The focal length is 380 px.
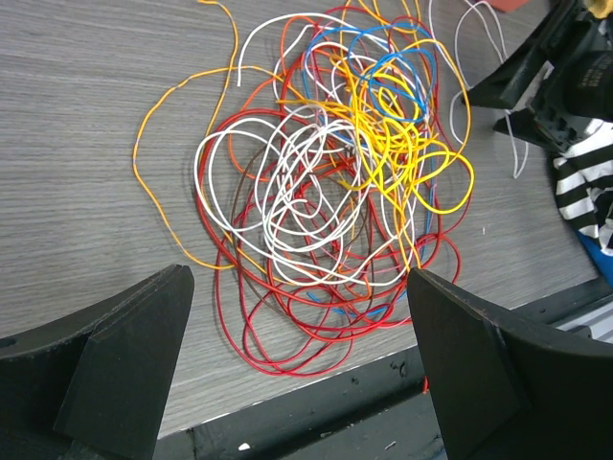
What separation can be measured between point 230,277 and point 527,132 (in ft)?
1.21

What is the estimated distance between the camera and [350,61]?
12.85 inches

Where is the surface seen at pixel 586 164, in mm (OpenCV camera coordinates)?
(366, -89, 487)

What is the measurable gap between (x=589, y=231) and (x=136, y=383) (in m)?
0.59

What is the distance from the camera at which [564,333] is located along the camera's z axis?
0.277ft

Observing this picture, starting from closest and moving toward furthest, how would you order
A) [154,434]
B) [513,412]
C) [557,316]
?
1. [513,412]
2. [154,434]
3. [557,316]

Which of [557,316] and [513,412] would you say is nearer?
[513,412]

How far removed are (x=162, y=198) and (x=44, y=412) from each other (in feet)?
0.62

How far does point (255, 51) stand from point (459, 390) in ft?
0.90

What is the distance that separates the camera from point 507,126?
44.6 centimetres

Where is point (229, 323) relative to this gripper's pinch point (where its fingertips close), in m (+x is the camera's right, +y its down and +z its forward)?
(-0.050, 0.044, 0.106)

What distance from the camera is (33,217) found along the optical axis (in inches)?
8.02

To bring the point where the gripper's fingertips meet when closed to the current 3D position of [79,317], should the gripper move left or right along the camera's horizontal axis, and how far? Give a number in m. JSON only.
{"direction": "left", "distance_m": 0.053}

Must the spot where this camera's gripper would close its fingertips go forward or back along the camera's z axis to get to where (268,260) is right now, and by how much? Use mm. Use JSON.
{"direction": "forward", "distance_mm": 121}

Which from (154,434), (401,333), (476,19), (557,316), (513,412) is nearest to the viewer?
(513,412)

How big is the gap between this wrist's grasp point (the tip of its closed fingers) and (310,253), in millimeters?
136

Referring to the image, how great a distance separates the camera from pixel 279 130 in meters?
0.28

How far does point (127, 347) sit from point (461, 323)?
0.287 feet

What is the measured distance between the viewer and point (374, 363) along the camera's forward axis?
1.127ft

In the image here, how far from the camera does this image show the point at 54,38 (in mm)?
218

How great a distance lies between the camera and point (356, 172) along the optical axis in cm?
31.3

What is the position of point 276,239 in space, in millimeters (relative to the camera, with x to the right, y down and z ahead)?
(-21, 5, 253)

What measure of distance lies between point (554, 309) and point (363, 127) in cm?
40.5

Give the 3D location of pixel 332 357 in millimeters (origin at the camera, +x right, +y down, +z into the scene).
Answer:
(20, 99, 297)

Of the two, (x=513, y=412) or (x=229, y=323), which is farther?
(x=229, y=323)

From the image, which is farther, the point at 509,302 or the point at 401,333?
the point at 509,302

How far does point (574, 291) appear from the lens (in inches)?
21.45
